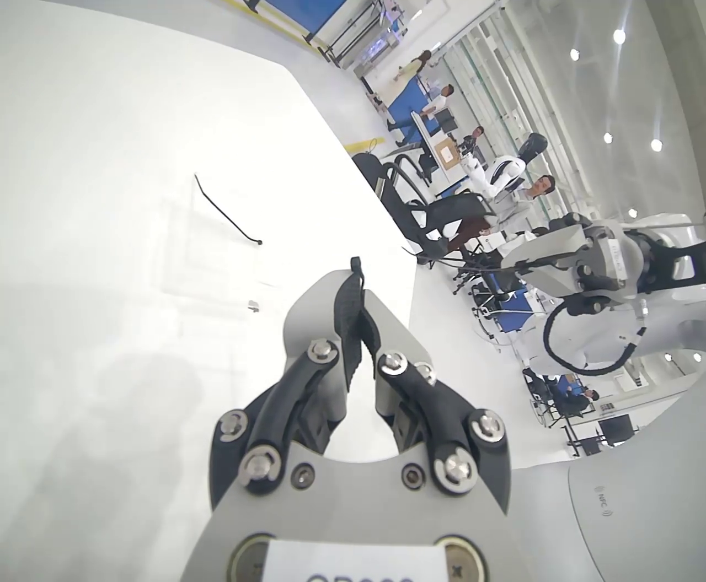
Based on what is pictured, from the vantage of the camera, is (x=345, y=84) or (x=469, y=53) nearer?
(x=345, y=84)

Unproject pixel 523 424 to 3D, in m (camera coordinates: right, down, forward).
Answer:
(2.003, 1.630, 3.134)

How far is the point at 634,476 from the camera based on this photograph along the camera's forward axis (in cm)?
29.9

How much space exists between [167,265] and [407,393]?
22.0 centimetres

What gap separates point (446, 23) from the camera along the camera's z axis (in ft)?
12.279

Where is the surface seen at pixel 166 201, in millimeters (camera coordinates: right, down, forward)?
(-174, -81, 231)

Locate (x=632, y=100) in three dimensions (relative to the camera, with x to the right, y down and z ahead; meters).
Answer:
(3.967, -2.781, 3.336)

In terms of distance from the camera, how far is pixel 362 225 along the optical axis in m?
0.560

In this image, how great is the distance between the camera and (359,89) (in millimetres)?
4354

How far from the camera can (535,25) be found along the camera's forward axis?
3715 millimetres

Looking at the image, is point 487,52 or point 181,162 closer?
point 181,162

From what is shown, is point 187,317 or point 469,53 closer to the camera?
point 187,317

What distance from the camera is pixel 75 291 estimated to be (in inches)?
6.06

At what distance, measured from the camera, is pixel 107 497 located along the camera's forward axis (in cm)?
12.6

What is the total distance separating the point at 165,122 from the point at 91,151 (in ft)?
0.317

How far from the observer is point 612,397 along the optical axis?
4.258 metres

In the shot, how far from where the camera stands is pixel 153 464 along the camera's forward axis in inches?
5.82

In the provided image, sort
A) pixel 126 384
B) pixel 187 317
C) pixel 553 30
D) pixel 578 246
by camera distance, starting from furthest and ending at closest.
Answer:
pixel 553 30, pixel 187 317, pixel 578 246, pixel 126 384

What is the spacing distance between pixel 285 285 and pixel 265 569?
27.6 cm

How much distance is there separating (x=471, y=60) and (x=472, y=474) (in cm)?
617.0

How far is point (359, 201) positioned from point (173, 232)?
1.480ft

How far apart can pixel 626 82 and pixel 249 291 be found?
577.1 cm

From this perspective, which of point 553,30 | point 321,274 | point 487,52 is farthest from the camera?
point 487,52
